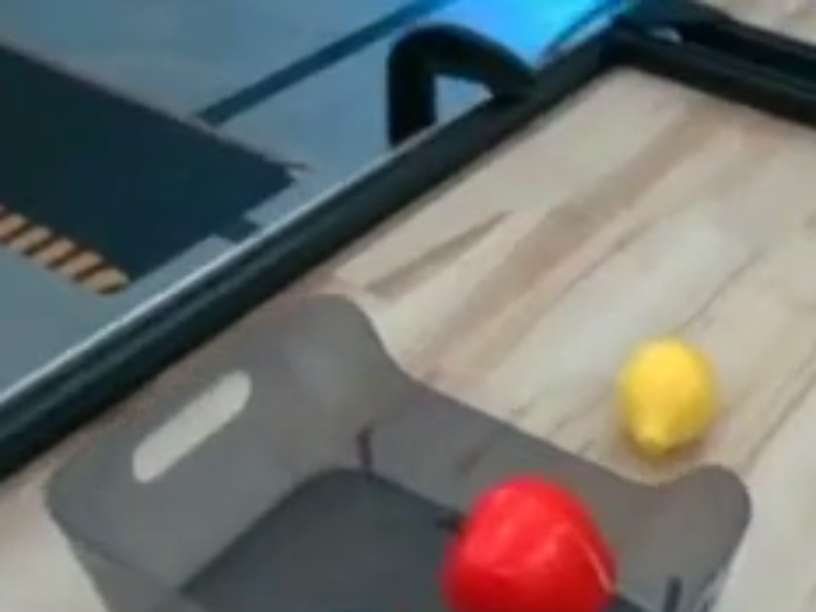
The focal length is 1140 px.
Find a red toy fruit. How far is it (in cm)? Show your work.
Position in the image: (527, 557)
Endpoints: (463, 531), (607, 603)
Size in the image = √((607 − 463)² + (603 − 531)²) = 161 px
Real size ≈ 5.6 cm
Distance from the camera = focal length × real size ÷ size in the image = 1140 × 5.6 ÷ 161 = 39.7 cm
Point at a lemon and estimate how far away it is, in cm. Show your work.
Position in the image: (667, 389)
Endpoints: (657, 340), (676, 450)
Size in the image = √((676 − 657)² + (450 − 340)²) = 112 px
Real size ≈ 4.8 cm
Distance from the camera = focal length × real size ÷ size in the image = 1140 × 4.8 ÷ 112 = 48.9 cm
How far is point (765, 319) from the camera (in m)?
0.571
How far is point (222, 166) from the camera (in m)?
2.403
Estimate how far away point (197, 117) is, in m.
2.547
